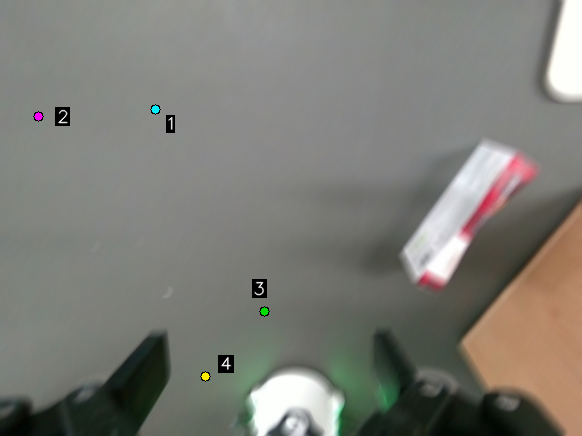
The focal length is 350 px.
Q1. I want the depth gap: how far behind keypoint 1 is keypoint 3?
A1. Looks like 5.0 inches.

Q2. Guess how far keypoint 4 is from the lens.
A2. Maybe 28.4 inches.

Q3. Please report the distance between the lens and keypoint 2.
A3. Keypoint 2 sits about 21.3 inches away.

